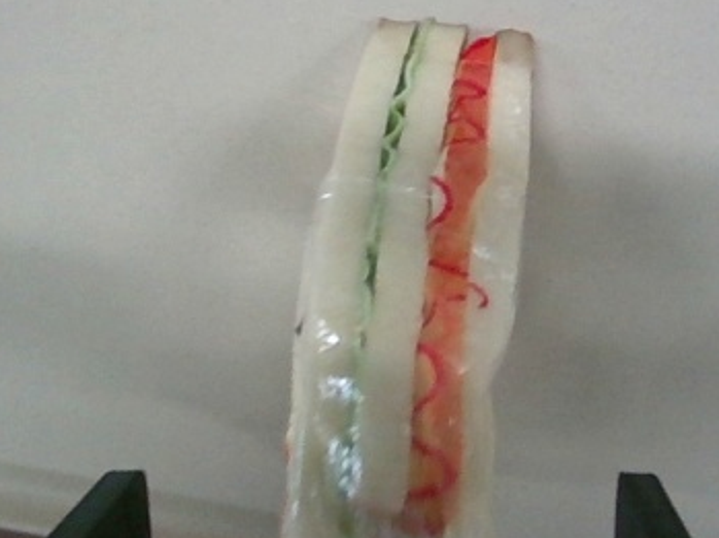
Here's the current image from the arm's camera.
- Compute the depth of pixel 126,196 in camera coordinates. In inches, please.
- 10.2 inches.
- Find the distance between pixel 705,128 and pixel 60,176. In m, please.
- 0.200 metres.
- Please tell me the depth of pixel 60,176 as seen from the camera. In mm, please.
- 259 millimetres.
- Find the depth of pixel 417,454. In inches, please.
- 7.4 inches.
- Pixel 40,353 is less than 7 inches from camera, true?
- No.
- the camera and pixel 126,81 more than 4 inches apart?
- Yes.
